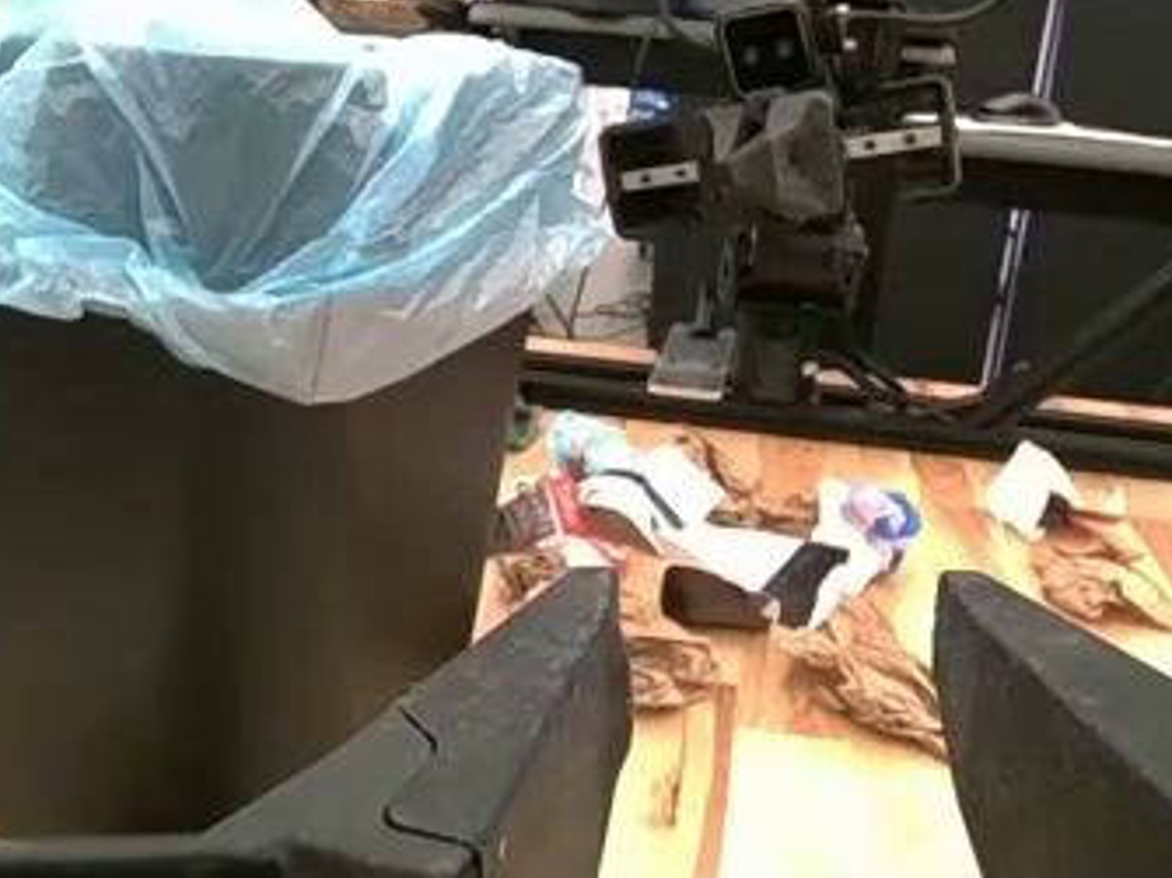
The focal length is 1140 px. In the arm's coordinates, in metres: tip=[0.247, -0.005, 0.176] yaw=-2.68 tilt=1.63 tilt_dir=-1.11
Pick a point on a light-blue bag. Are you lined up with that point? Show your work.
Light-blue bag: pixel (89, 127)
Where the gripper would land if lowered straight down: below the picture
Offset right in the picture ≈ -0.137 m
Offset up in the picture ≈ 0.138 m
Picture right, in the arm's axes = (cos(yaw), sin(yaw)) = (cos(-2.68), sin(-2.68)) = (-0.895, -0.445)
Picture up, in the arm's axes = (-sin(yaw), cos(yaw)) = (0.445, -0.895)
Move = offset right * picture right + offset up * picture up = -0.137 * (-0.895, -0.445) + 0.138 * (0.445, -0.895) = (0.184, -0.063) m
Target = tip + move = (0.247, -0.005) + (0.184, -0.063) = (0.431, -0.068) m
Length of the move = sqrt(0.184^2 + (-0.063)^2) = 0.194 m
Lined up (within 0.02 m)? 0.194 >= 0.02, so no
